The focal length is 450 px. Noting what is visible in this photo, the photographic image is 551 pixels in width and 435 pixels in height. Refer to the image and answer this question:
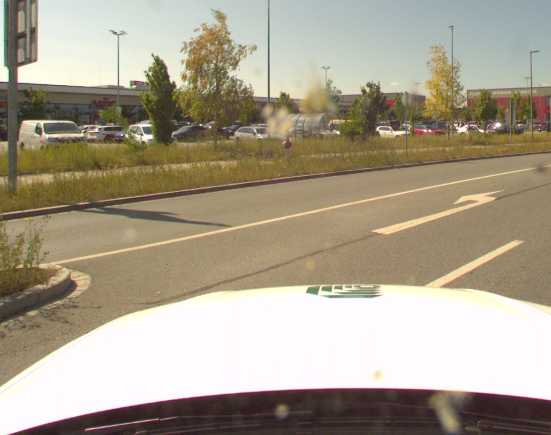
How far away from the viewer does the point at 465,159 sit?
692 inches

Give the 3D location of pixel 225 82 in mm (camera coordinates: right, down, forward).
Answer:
(-2156, -5703, 19453)

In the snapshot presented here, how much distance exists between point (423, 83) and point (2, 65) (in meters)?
25.9

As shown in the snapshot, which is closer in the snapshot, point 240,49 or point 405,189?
point 405,189

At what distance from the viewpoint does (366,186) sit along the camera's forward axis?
1064cm

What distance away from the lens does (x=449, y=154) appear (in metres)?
18.1

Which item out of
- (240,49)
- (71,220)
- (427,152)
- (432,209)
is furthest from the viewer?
(240,49)

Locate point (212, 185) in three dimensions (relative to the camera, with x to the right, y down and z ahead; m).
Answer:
(-1.42, -0.75, 10.95)

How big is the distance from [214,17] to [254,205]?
44.8ft

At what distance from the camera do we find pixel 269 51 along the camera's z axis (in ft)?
92.8

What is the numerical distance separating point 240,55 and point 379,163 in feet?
29.0

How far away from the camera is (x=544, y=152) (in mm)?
21428

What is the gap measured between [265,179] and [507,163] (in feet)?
30.1

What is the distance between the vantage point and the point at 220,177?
11812 millimetres

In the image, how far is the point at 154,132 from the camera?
2464 centimetres

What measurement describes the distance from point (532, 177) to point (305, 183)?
5.90 metres

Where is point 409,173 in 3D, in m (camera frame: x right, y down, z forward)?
(3.92, -1.20, 12.98)

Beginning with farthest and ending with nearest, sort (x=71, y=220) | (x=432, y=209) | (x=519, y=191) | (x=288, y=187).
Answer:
(x=288, y=187), (x=519, y=191), (x=71, y=220), (x=432, y=209)

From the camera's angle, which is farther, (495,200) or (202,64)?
(202,64)

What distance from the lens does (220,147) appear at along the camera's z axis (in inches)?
733

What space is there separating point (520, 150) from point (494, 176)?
40.3 feet

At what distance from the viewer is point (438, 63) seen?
2927 cm
